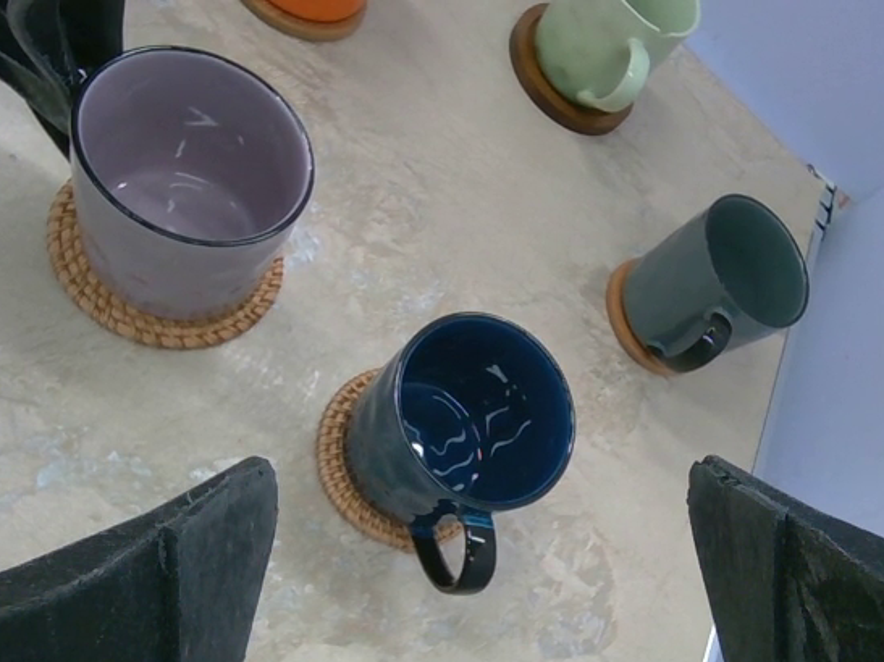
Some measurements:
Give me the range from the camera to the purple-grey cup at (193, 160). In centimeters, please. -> 32.4
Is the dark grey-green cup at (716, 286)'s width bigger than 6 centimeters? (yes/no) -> Yes
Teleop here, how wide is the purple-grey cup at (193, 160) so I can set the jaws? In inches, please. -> 3.4
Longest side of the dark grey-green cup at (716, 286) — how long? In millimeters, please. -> 116
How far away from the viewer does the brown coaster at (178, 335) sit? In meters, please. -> 0.333
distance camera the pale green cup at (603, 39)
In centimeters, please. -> 46.0
